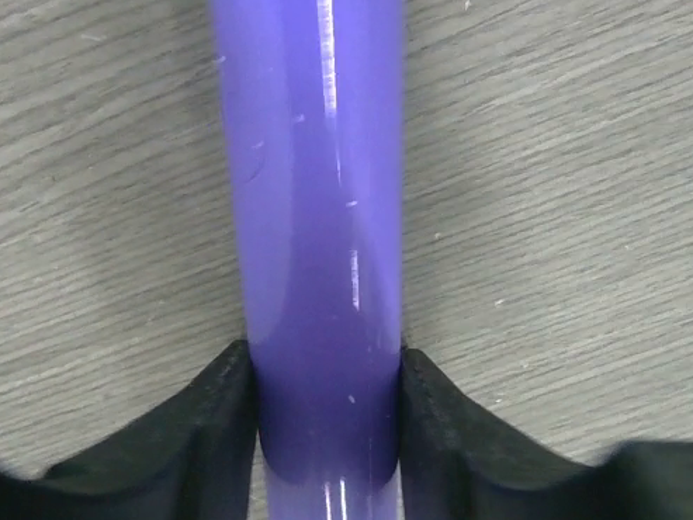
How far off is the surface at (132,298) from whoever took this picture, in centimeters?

roughly 14.4 cm

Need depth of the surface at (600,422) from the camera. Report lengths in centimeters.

roughly 16.1 cm

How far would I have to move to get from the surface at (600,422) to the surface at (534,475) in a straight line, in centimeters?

roughly 10.4 cm

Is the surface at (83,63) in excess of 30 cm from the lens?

no

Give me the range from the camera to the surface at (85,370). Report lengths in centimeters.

roughly 14.8 cm

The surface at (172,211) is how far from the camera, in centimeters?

roughly 13.9 cm

